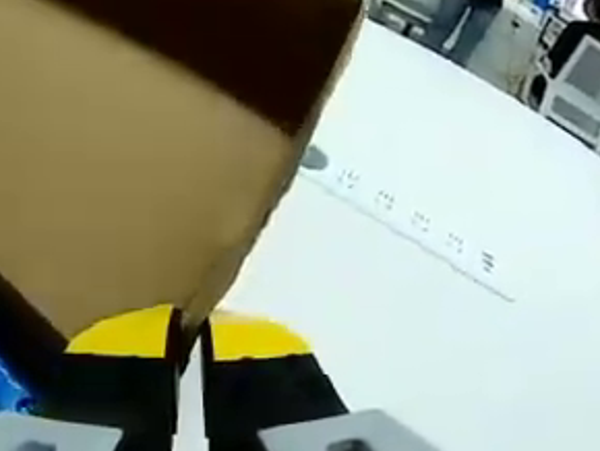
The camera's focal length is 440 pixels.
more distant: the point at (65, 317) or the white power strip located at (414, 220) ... white power strip located at (414, 220)
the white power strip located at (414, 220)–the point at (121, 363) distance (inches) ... 14.3
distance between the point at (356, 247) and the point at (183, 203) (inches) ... 8.5
